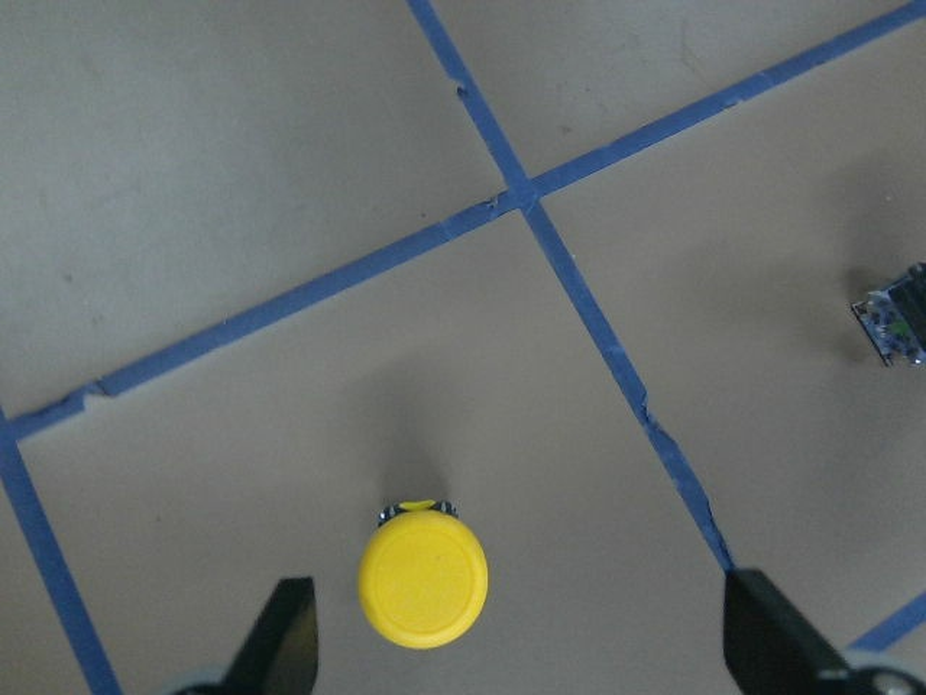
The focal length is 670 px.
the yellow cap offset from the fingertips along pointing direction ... 0.04 m.
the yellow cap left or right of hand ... Left.
